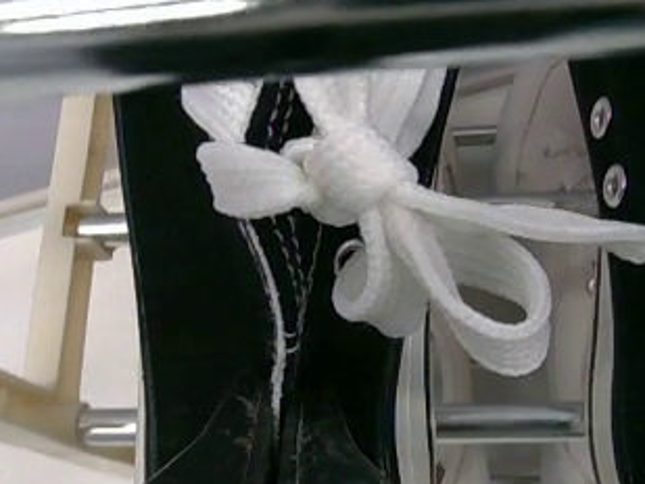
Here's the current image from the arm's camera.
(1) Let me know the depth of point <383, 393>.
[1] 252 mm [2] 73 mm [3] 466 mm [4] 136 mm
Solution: 4
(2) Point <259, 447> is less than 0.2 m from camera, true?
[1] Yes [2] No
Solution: 1
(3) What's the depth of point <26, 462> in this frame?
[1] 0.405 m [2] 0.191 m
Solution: 1
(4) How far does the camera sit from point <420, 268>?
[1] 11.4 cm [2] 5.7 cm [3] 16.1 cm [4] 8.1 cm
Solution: 1
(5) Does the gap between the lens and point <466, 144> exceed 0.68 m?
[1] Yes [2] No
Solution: 2
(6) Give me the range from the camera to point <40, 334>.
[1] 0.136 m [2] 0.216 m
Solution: 2
